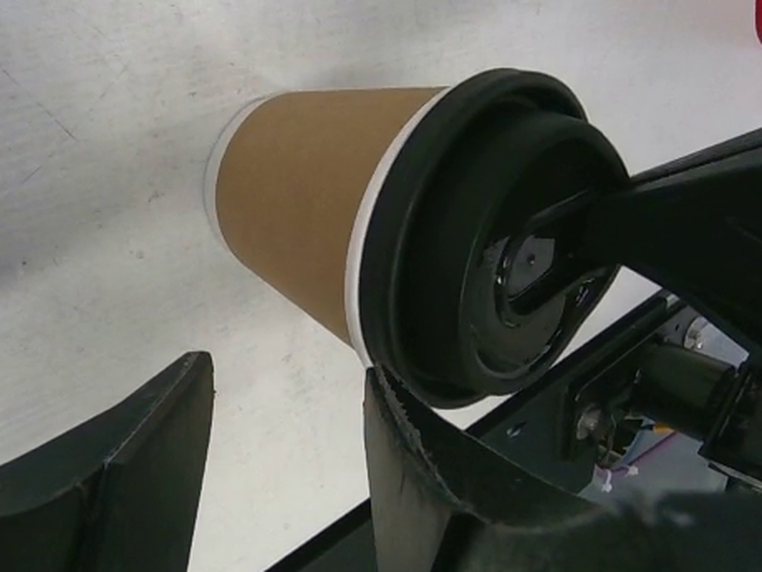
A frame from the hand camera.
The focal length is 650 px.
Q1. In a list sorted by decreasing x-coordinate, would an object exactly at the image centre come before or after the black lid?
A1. after

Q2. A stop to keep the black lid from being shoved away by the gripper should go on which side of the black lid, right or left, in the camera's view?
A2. right

